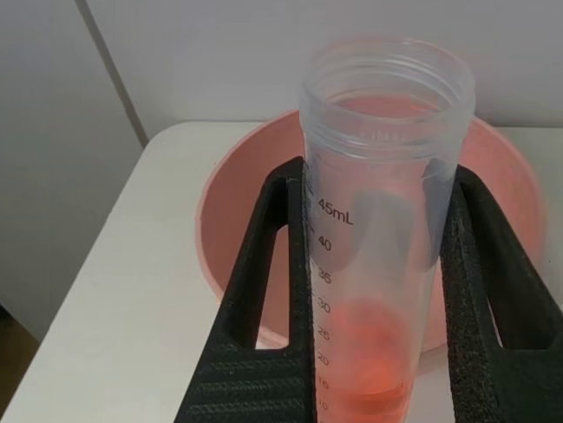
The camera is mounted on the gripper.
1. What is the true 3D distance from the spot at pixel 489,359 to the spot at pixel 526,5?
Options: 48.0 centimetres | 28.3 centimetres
28.3 centimetres
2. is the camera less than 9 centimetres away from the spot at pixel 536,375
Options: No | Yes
Yes
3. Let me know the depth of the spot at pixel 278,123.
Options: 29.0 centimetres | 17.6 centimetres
29.0 centimetres
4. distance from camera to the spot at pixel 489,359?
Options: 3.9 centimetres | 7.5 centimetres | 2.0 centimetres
7.5 centimetres
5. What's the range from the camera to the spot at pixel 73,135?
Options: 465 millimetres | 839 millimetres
465 millimetres
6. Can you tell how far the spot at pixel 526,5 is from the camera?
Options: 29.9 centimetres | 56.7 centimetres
29.9 centimetres
